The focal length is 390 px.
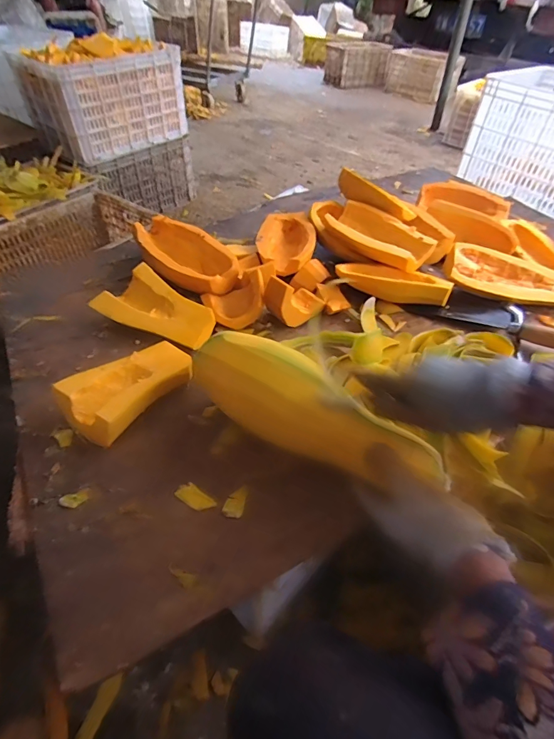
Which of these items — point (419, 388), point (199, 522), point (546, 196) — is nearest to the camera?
point (419, 388)

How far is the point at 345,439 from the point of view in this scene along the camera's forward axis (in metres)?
0.429

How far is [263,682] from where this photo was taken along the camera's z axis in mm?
268

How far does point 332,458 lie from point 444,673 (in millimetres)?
199

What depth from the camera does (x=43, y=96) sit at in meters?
1.384

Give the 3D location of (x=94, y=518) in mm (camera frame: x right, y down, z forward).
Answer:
(-204, 167, 437)

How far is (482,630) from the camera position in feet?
0.974

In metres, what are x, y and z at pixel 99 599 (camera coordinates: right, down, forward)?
(-0.175, 0.226, 0.384)

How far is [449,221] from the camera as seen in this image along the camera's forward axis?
852 mm

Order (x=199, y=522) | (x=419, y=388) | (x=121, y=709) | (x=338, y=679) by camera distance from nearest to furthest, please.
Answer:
1. (x=338, y=679)
2. (x=419, y=388)
3. (x=199, y=522)
4. (x=121, y=709)

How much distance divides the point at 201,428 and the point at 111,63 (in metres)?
1.463

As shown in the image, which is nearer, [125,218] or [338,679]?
[338,679]

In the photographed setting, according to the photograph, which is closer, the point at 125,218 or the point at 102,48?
the point at 125,218

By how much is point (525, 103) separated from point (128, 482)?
1.361 m

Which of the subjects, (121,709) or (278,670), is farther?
(121,709)

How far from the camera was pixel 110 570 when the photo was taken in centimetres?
40.3

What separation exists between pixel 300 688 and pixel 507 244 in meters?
0.842

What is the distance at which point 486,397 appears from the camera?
34.7 cm

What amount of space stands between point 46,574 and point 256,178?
6.940ft

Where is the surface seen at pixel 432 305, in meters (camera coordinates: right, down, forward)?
(0.285, -0.118, 0.721)

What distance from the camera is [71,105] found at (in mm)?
1318

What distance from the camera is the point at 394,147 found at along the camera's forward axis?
97.27 inches

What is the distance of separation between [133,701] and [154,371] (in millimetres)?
520
